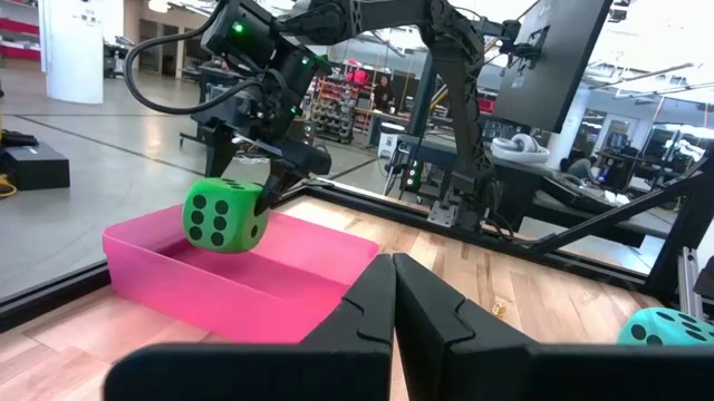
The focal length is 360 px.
If we cropped this photo down to only its right half, would the green die @ <224, 228> still be in it?
no
If the green die @ <224, 228> were pushed directly away from the centre of the photo, which way would it move in the image, left or right?
left
